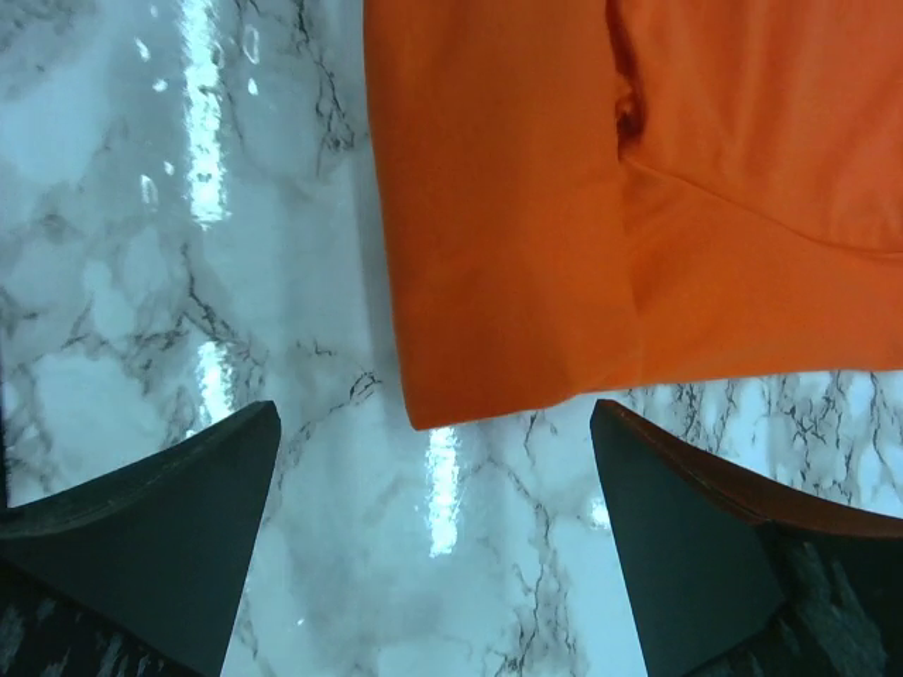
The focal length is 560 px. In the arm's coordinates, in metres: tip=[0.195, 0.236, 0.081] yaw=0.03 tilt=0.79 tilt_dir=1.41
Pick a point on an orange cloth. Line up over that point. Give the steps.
Orange cloth: at (638, 191)
Going straight down, the gripper lands at: (420, 395)
Gap right in the image: about 0.085 m
Gap up in the image: about 0.068 m
Image right, in the arm's axes = (cos(yaw), sin(yaw)) = (cos(0.03), sin(0.03)) = (1.000, 0.030)
Image up, in the arm's axes = (-sin(yaw), cos(yaw)) = (-0.030, 1.000)
Move = gap right * image right + gap up * image up = 0.085 * (1.000, 0.030) + 0.068 * (-0.030, 1.000) = (0.083, 0.071) m
Target = tip + move = (0.195, 0.236) + (0.083, 0.071) = (0.278, 0.307) m
Distance to move = sqrt(0.083^2 + 0.071^2) = 0.109 m
Lined up to begin with (within 0.02 m)? 0.109 >= 0.02, so no
